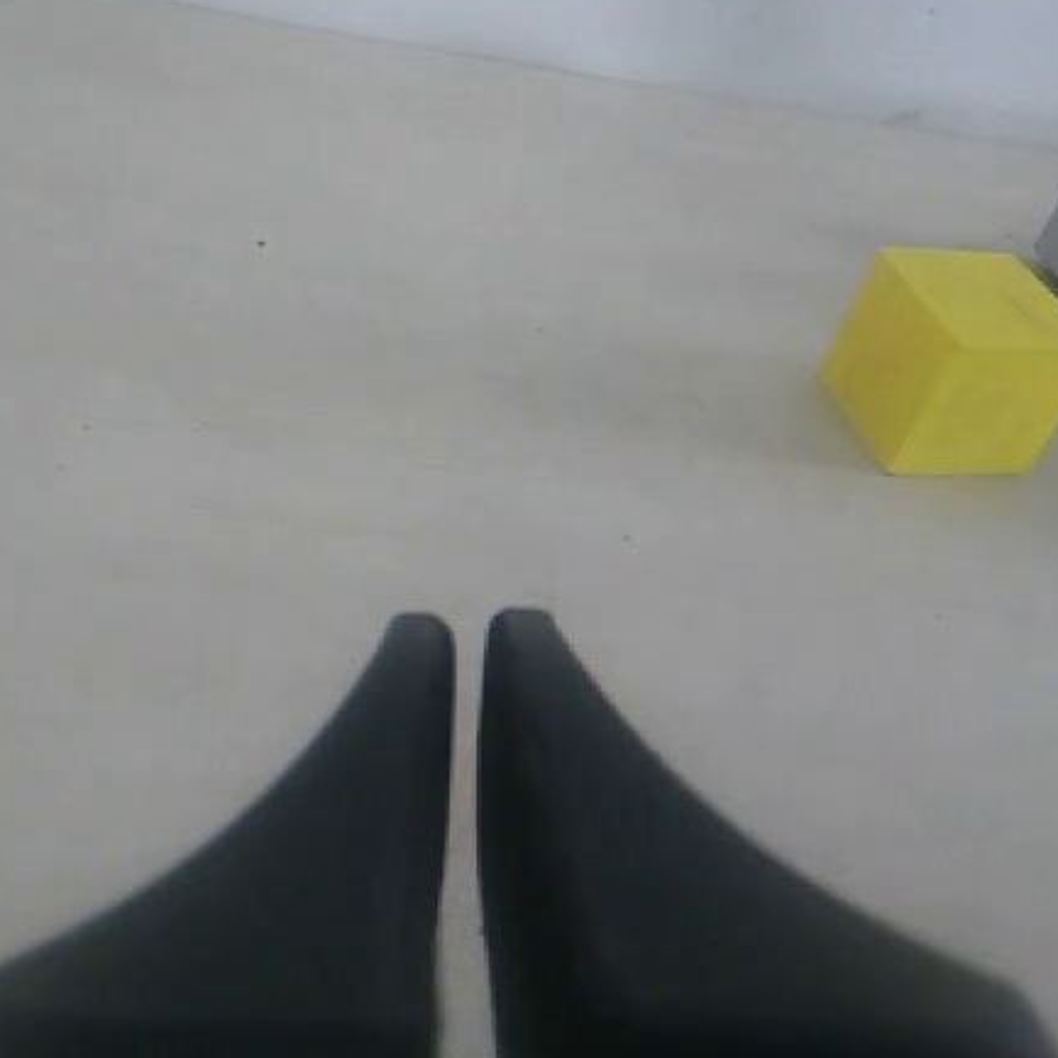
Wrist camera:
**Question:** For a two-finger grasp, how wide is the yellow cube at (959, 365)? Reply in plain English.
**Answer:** 3.3 inches or so.

